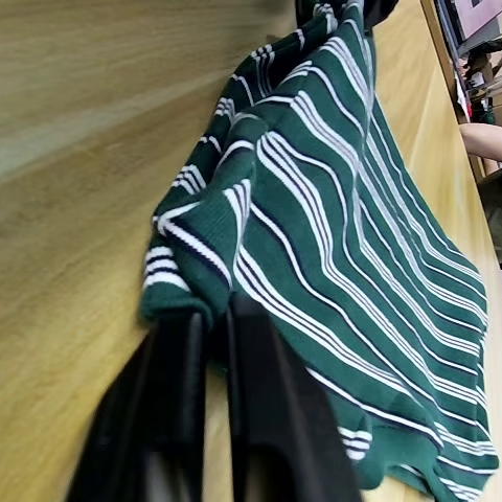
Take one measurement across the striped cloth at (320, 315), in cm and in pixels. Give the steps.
Actual span: about 18.6 cm
Endpoints: (223, 93), (390, 475)
Span in pixels = sqrt((390 - 223)^2 + (475 - 93)^2) = 417 px
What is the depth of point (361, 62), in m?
0.150
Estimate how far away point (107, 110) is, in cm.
9.3
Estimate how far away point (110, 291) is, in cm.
8.2
